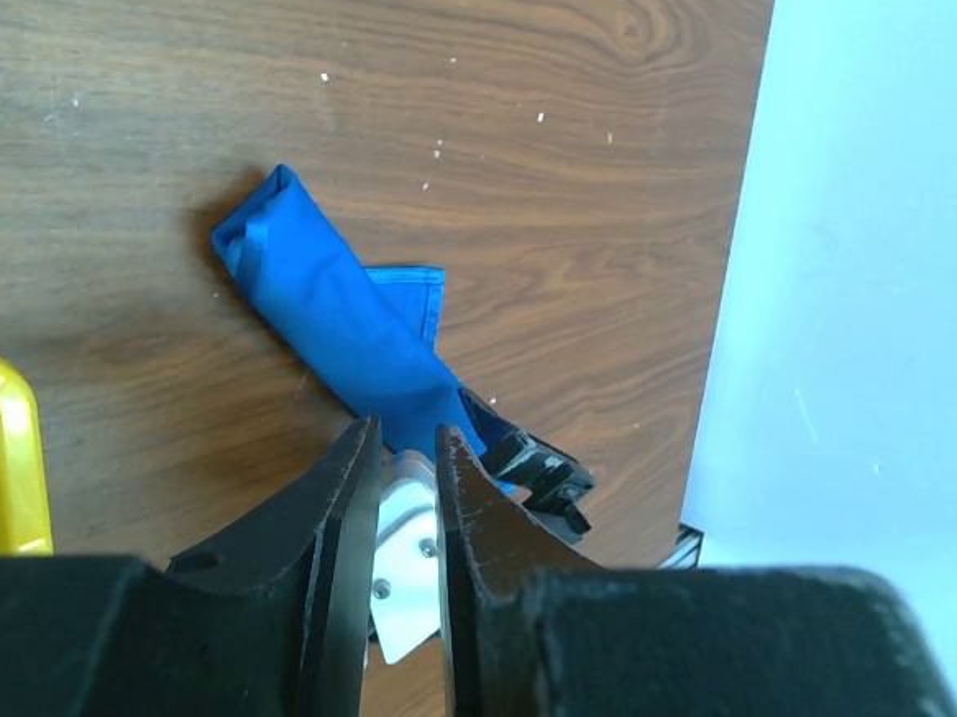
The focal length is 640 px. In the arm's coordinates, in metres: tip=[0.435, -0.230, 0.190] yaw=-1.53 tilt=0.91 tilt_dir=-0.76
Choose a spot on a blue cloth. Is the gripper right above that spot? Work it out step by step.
Blue cloth: pixel (360, 324)
Going straight down, the gripper lands at: (140, 307)
Error right in the image ≈ 0.095 m
Error up in the image ≈ -0.018 m
Image right, in the arm's axes = (cos(yaw), sin(yaw)) = (cos(-1.53), sin(-1.53)) = (0.041, -0.999)
Image up, in the arm's axes = (-sin(yaw), cos(yaw)) = (0.999, 0.041)
Move = error right × image right + error up × image up = 0.095 × (0.041, -0.999) + (-0.018) × (0.999, 0.041) = (-0.014, -0.096) m
New position = tip + move = (0.435, -0.230) + (-0.014, -0.096) = (0.421, -0.326) m
Length of the move = √((-0.014)² + (-0.096)²) = 0.097 m
Lined up (within 0.02 m)? 0.097 ≥ 0.02, so no
